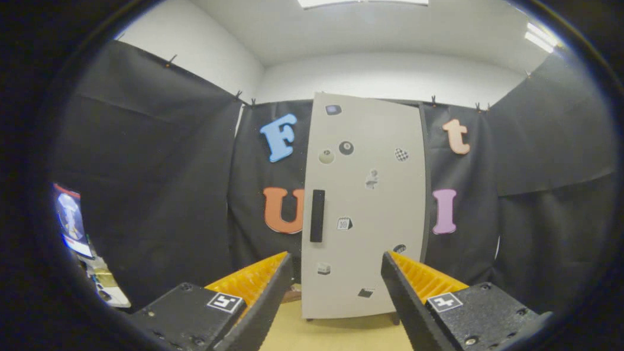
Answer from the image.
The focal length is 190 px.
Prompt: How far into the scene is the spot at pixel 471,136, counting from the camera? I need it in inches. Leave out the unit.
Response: 35.8

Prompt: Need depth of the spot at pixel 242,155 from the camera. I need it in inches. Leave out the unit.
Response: 50.6

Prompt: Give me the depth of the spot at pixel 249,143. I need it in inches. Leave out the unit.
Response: 51.9

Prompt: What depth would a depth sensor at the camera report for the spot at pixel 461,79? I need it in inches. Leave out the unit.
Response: 52.7

